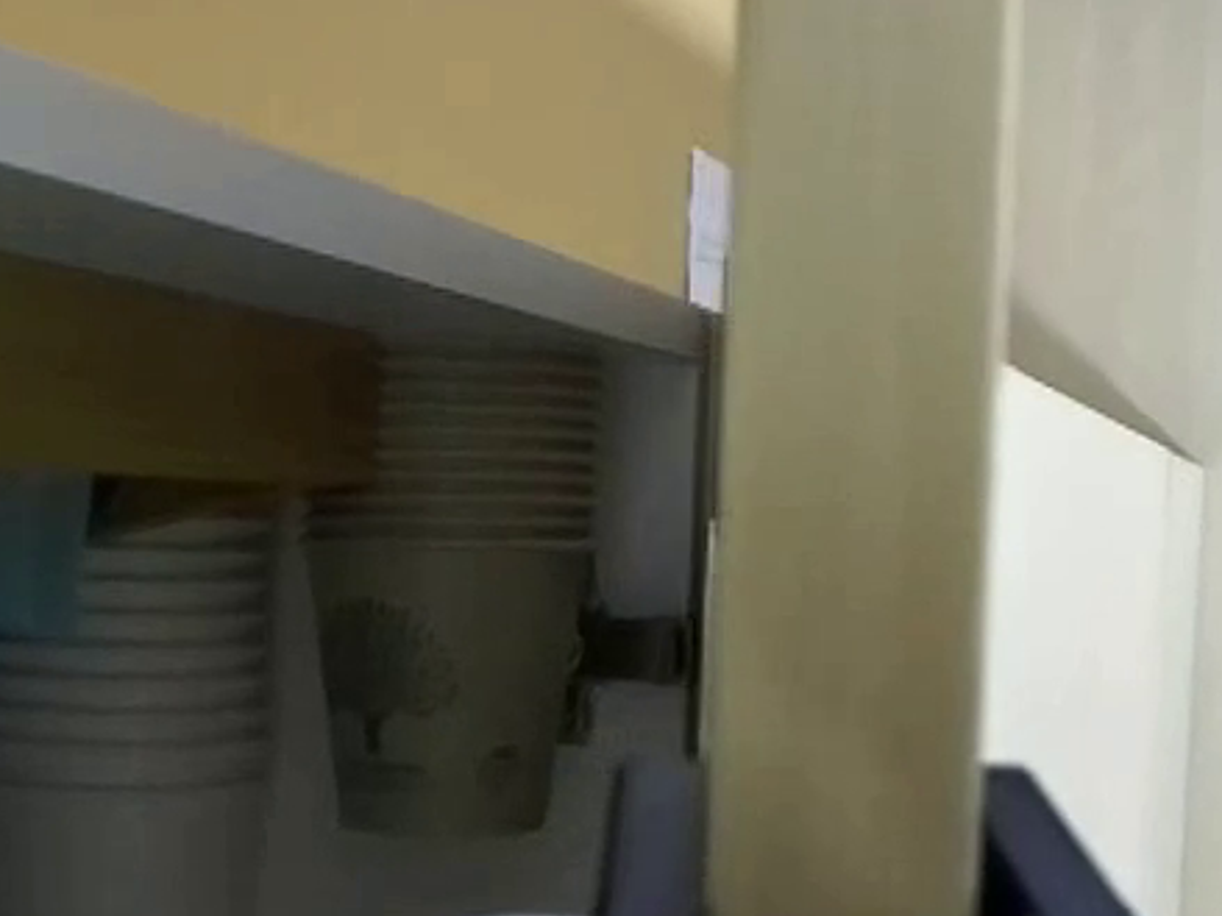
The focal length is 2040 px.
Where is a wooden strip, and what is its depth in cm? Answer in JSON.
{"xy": [872, 226], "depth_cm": 14.4}
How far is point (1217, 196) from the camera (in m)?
2.086
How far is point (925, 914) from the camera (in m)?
0.149
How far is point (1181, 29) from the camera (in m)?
2.087
